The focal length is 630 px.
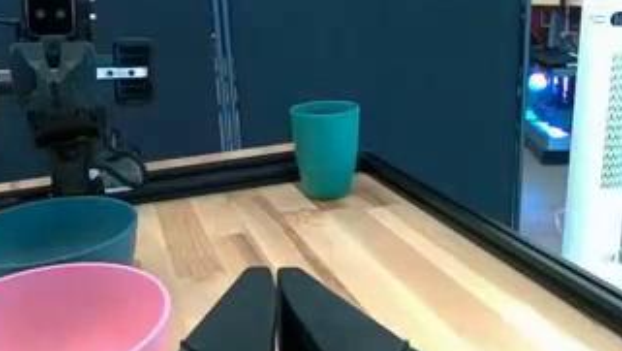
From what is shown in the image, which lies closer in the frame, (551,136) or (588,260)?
(588,260)

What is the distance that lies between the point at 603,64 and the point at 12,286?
193.0 cm

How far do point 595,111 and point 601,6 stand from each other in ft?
0.984

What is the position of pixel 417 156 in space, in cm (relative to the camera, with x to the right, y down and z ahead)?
(28.6, -5.2, 180.4)

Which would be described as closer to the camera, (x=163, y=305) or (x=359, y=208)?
(x=163, y=305)

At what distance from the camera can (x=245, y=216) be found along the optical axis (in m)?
0.701

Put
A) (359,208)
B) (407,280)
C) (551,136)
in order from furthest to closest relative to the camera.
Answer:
1. (551,136)
2. (359,208)
3. (407,280)

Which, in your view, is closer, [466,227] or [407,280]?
[407,280]

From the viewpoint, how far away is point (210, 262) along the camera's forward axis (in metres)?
0.583

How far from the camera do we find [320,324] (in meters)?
0.083

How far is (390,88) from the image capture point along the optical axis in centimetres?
172.8

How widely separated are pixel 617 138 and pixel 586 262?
0.407 m

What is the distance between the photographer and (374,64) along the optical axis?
169.8 centimetres

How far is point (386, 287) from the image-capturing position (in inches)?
20.68

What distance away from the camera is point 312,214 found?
0.690 metres

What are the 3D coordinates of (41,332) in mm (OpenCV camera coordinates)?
(-170, 99, 375)

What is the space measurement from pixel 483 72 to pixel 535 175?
1.353 m

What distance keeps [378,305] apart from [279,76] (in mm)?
1191

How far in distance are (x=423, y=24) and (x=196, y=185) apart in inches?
43.48

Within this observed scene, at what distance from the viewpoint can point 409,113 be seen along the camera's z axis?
176.4 cm

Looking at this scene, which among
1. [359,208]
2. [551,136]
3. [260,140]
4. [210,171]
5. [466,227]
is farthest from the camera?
[551,136]

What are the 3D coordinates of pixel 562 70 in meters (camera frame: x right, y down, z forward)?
(1.207, -0.507, 3.278)

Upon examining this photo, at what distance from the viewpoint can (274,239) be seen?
2.063 ft
